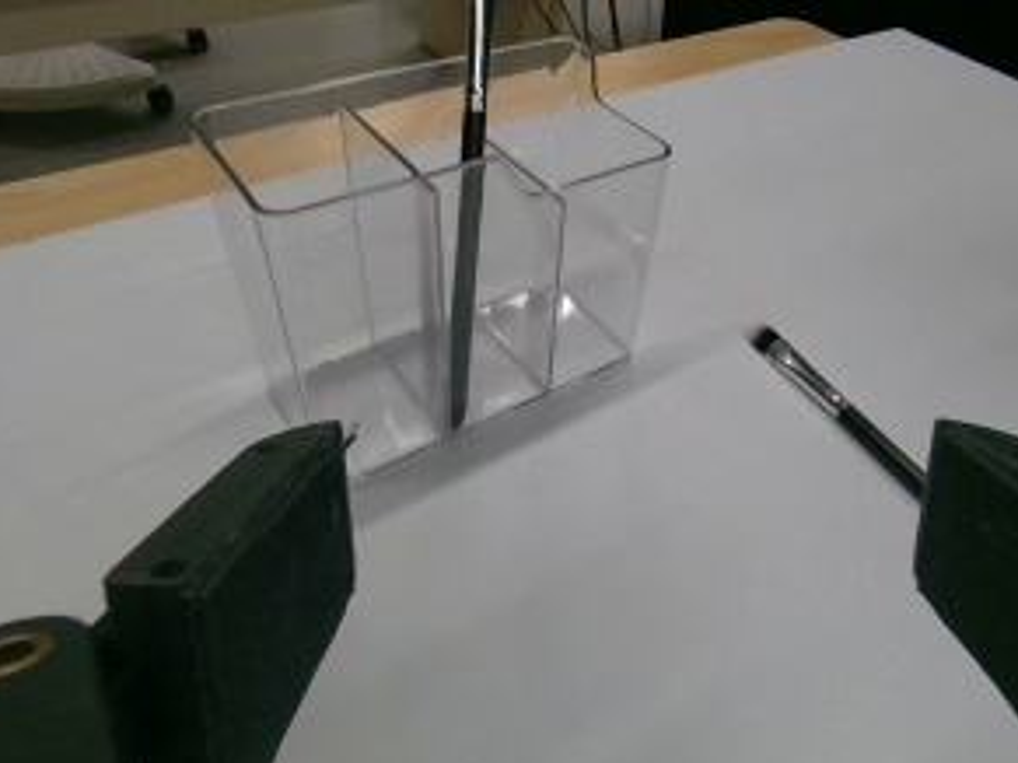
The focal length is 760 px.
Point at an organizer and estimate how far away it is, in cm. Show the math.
Pixel: (348, 173)
Endpoints: (409, 68), (509, 410)
Apparent span = sqrt((509 - 409)^2 + (410 - 68)^2) = 356 px
Actual span: about 11.4 cm
Distance from the camera = focal length * actual span / apparent span = 760 * 11.4 / 356 = 24.3 cm
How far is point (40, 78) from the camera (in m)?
1.501
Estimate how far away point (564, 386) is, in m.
0.284
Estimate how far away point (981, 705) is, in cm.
20.8
